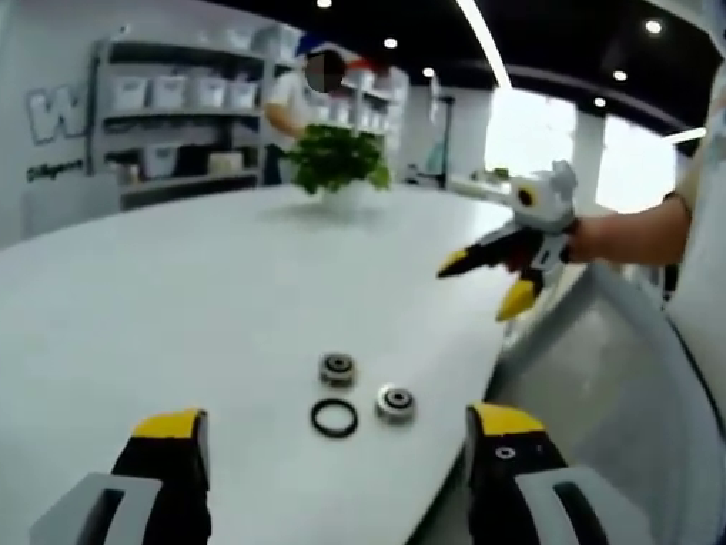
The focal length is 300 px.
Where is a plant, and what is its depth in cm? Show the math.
Pixel: (331, 156)
Endpoints: (290, 160), (383, 154)
Apparent size = sqrt((383 - 290)**2 + (160 - 154)**2) = 93 px
True size ~ 30.1 cm
Distance = focal length * true size / apparent size = 300 * 30.1 / 93 = 97.1 cm
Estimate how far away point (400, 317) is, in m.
0.452
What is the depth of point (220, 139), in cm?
270.3
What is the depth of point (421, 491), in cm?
19.7
